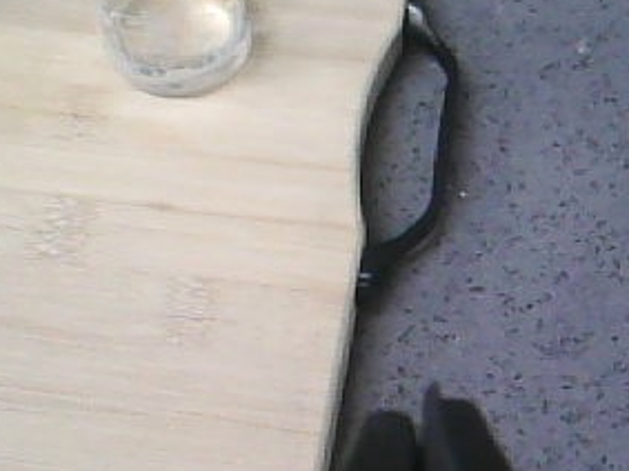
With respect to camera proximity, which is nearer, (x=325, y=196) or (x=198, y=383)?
(x=198, y=383)

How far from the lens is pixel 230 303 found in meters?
0.30

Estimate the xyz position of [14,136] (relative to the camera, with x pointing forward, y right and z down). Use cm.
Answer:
(33.3, -8.8, -3.0)

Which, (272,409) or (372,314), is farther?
(372,314)

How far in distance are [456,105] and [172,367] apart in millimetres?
123

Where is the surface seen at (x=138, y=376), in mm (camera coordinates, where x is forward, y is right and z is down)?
(291, -45, 37)

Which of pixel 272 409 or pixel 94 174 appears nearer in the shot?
pixel 272 409

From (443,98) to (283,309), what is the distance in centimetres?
9.7

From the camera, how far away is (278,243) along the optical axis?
30.7cm

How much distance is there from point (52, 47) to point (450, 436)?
0.27m

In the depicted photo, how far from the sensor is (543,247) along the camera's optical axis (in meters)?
0.32

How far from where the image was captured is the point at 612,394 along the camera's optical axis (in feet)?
0.97

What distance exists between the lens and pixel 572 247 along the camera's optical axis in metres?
0.32

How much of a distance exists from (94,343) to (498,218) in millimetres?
122

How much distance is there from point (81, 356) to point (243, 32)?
0.11 meters

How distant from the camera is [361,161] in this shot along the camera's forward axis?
34.0 centimetres

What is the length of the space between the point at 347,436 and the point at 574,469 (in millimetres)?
61

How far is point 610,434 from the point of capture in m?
0.29

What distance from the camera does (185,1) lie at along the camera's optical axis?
304 millimetres

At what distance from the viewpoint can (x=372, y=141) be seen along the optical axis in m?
0.34

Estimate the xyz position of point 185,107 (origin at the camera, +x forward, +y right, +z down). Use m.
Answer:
(0.334, -0.039, -0.039)
